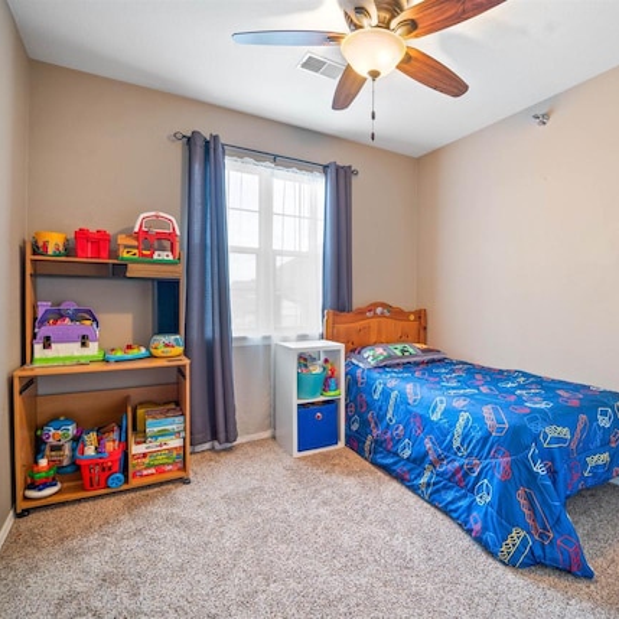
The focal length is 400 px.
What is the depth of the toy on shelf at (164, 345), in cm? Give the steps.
Endpoints: (148, 345), (184, 345)
Real span ≈ 22.4 cm
Apparent span = 184 - 148 = 36 px
Depth = focal length · real span / apparent span = 400 · 22.4 / 36 = 248.9 cm
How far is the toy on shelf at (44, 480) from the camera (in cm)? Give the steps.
Endpoints: (42, 457), (42, 498)
Real span ≈ 22.3 cm
Apparent span = 498 - 457 = 41 px
Depth = focal length · real span / apparent span = 400 · 22.3 / 41 = 217.6 cm
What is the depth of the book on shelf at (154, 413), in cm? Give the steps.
Endpoints: (133, 422), (177, 403)
Real span ≈ 30.3 cm
Apparent span = √((177 - 133)² + (422 - 403)²) = 48 px
Depth = focal length · real span / apparent span = 400 · 30.3 / 48 = 252.5 cm
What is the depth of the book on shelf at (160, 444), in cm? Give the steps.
Endpoints: (131, 446), (184, 443)
Real span ≈ 31.4 cm
Apparent span = √((184 - 131)² + (446 - 443)²) = 53 px
Depth = focal length · real span / apparent span = 400 · 31.4 / 53 = 237.0 cm
